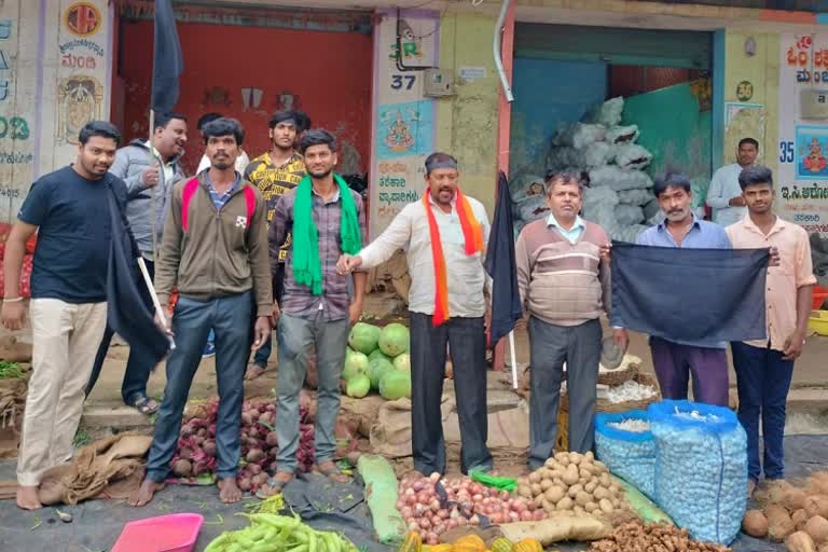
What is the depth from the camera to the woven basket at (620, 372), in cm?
551.6
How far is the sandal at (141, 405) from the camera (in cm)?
547.7
